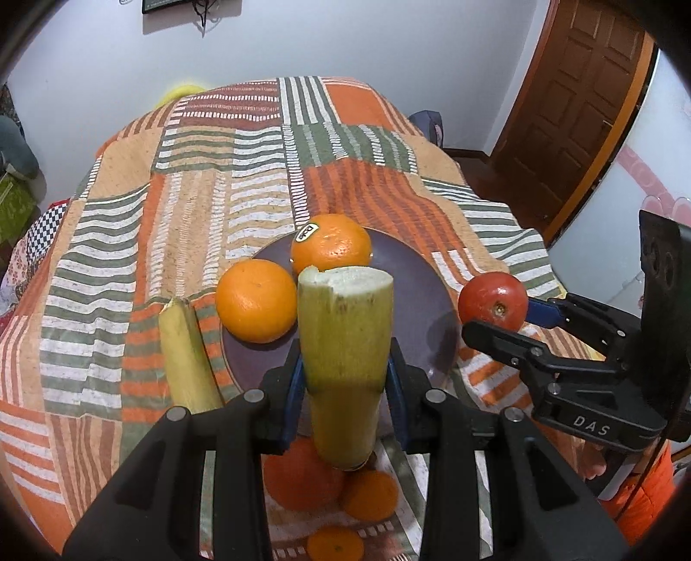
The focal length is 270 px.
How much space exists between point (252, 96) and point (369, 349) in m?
0.52

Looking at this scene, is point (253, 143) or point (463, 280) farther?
point (253, 143)

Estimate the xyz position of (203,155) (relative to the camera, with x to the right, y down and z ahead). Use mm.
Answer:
(-203, -174, 306)

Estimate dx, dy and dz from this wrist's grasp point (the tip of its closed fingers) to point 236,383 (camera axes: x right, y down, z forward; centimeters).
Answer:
(-7.8, 4.0, 3.6)

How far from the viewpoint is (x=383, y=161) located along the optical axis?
37.7cm

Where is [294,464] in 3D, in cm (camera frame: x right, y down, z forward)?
(-2.9, 10.4, 11.9)

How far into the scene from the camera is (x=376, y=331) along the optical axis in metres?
0.09

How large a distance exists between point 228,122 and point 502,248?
45.7 cm

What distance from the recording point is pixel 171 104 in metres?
0.33

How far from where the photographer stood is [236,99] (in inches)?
14.99

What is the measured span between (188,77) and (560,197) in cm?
224.6

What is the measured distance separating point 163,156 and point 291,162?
0.639 ft

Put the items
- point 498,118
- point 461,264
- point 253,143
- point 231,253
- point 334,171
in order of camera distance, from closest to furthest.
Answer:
point 231,253 → point 461,264 → point 334,171 → point 253,143 → point 498,118

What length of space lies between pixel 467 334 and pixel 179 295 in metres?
0.24

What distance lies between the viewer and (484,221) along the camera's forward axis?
33.5 cm

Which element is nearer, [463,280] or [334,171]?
[463,280]

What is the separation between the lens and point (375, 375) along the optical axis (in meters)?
0.09

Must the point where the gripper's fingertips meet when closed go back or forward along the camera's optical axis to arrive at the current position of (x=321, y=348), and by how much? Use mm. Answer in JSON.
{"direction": "back", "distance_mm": 46}

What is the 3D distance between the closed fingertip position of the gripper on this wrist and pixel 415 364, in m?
0.09

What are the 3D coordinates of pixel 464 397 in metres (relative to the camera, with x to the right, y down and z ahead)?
(0.096, 0.097, 0.186)

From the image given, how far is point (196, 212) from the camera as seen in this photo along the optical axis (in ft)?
0.87

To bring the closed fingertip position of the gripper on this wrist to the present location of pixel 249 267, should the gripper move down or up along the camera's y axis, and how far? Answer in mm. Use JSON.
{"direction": "up", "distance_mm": 43}

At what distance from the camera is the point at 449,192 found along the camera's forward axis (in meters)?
0.40

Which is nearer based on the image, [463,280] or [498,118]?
[463,280]

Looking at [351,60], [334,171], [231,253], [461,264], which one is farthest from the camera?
[351,60]

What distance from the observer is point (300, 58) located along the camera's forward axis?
870mm

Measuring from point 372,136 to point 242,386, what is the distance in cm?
40.0
